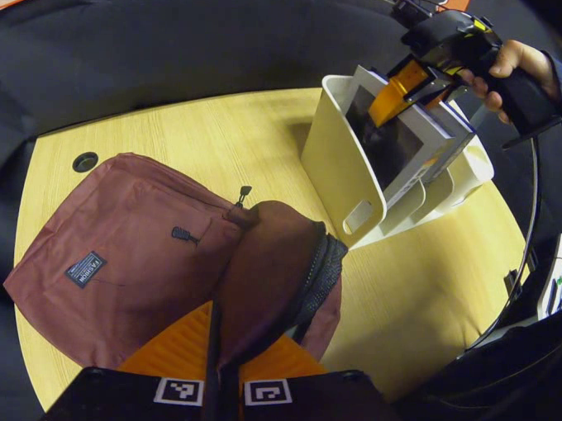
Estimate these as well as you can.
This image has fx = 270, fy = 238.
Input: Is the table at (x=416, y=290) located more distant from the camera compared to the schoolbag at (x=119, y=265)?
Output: Yes
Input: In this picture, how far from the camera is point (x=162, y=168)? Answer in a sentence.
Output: Point (x=162, y=168) appears at a camera distance of 0.312 meters.
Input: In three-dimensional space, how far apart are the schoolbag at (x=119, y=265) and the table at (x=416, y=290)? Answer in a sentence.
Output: From the schoolbag at (x=119, y=265) to the table at (x=416, y=290) it is 0.463 meters.
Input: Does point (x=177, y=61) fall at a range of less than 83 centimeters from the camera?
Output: Yes
